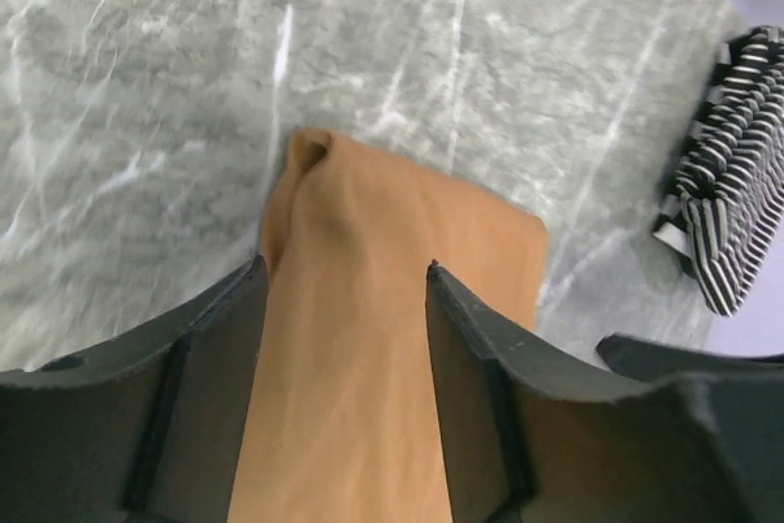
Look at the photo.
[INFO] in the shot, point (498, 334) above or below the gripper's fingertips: below
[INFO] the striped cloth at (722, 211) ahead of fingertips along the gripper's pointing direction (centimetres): 18.1
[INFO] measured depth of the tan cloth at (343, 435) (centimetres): 23.8
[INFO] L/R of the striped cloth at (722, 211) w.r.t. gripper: right
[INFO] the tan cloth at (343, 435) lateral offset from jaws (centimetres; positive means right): -0.4
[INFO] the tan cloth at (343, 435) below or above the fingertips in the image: below
